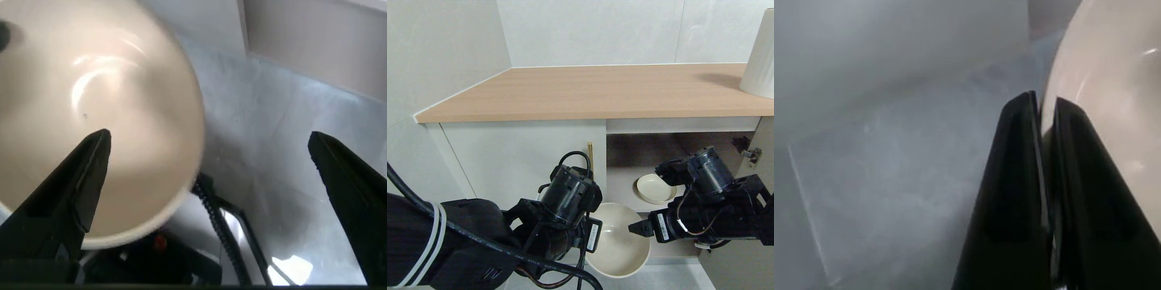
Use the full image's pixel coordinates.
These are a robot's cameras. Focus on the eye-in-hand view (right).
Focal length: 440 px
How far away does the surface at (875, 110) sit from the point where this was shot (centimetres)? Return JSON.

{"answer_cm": 71.8}

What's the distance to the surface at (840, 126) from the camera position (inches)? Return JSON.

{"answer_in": 28.3}

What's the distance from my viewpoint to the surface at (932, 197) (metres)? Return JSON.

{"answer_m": 0.727}

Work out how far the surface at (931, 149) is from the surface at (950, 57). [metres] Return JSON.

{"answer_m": 0.202}

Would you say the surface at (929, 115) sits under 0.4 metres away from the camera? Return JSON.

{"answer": false}

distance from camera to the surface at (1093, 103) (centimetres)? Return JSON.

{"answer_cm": 15.9}

